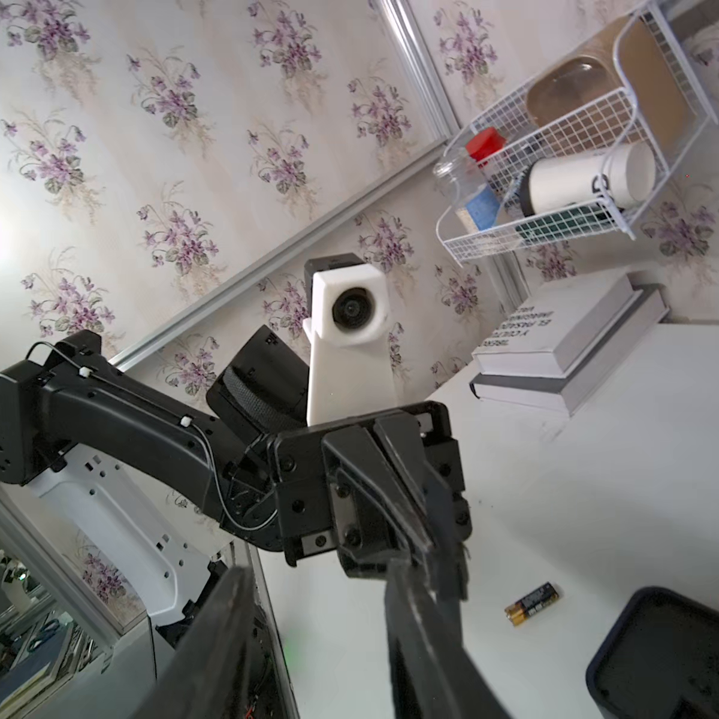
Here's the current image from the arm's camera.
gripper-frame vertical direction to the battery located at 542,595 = down
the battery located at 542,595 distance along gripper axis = 7.2in
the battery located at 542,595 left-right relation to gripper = right
